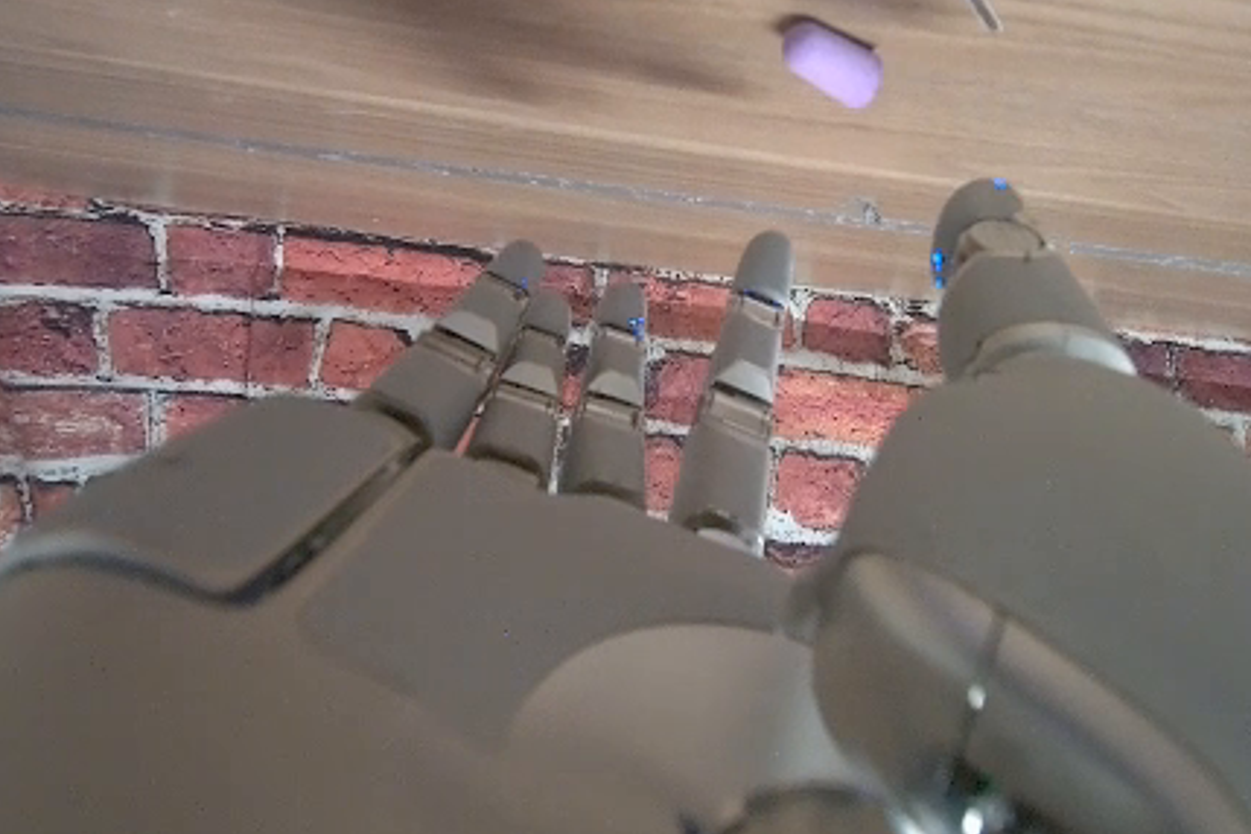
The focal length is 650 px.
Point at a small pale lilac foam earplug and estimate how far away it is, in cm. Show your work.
Position in the image: (829, 56)
Opposite edges: (781, 39), (875, 86)
Span in the image = √((875 − 781)² + (86 − 39)²) = 105 px
Physical span ≈ 2.5 cm
Depth = focal length × physical span / span in the image = 650 × 2.5 / 105 = 15.5 cm
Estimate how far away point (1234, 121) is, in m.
0.179
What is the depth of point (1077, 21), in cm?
14.1
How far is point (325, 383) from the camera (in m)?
0.584
